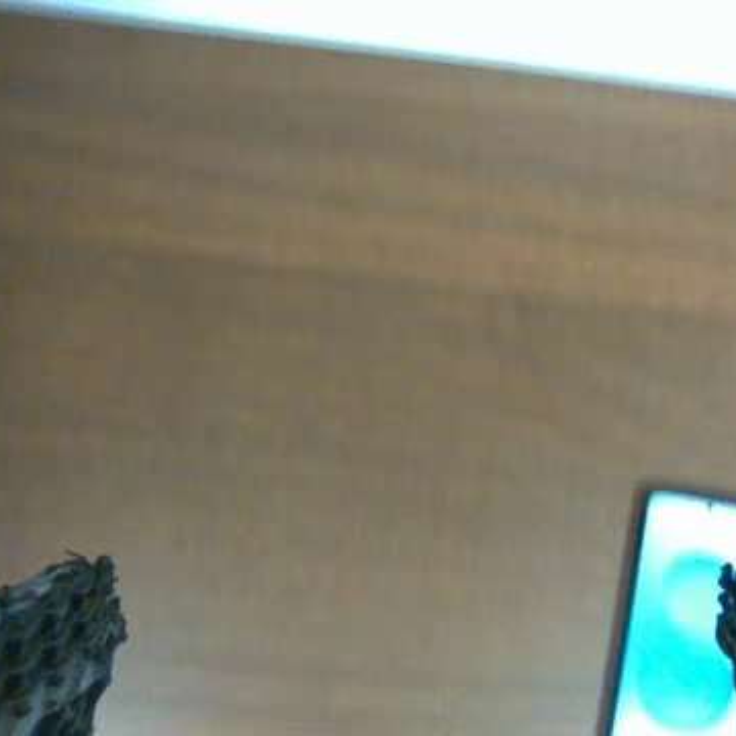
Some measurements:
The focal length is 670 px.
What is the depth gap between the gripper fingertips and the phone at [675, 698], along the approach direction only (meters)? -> 0.189 meters.
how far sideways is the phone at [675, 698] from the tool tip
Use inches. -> 5.5 inches right.
